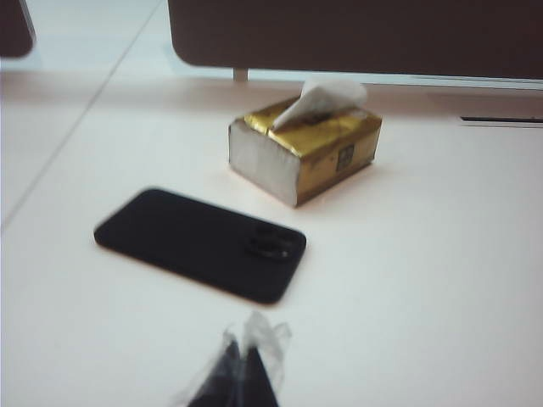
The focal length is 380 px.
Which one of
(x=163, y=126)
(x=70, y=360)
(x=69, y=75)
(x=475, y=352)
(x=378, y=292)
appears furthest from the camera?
(x=69, y=75)

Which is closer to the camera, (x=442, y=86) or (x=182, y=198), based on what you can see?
(x=182, y=198)

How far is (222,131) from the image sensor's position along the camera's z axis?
0.485 metres

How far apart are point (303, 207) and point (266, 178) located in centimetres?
4.6

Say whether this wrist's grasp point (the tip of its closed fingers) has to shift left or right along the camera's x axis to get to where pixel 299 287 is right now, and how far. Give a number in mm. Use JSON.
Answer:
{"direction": "right", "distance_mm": 25}

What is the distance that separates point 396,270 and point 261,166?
15.8cm

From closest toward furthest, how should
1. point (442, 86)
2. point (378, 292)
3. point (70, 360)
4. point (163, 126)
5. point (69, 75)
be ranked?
point (70, 360)
point (378, 292)
point (163, 126)
point (69, 75)
point (442, 86)

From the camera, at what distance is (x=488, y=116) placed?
22.63 inches

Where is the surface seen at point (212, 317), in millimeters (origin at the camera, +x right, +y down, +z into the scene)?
(-46, 78, 266)

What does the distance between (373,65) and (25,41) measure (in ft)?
1.724

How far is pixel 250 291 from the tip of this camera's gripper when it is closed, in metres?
0.182

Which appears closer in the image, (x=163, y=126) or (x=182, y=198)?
(x=182, y=198)

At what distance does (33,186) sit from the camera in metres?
0.370

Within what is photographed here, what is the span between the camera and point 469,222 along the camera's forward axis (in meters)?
0.372

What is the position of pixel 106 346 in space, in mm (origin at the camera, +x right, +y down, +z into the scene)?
(-108, 89, 243)

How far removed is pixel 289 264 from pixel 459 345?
12.9 centimetres

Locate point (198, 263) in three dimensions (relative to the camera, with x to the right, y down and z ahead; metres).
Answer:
(-0.061, 0.045, 0.292)

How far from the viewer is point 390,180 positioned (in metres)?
0.422

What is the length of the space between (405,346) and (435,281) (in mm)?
72

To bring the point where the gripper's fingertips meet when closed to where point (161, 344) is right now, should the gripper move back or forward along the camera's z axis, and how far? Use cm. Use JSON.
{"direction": "forward", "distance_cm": 15.2}

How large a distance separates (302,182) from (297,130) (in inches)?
2.10

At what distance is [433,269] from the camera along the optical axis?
1.046 ft

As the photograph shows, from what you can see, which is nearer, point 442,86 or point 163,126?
point 163,126

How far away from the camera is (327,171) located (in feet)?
1.232

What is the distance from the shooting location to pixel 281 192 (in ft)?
1.214

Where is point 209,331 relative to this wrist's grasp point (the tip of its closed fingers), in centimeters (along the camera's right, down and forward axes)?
(-3.7, 4.6, 16.2)

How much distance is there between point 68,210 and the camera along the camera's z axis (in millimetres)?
345
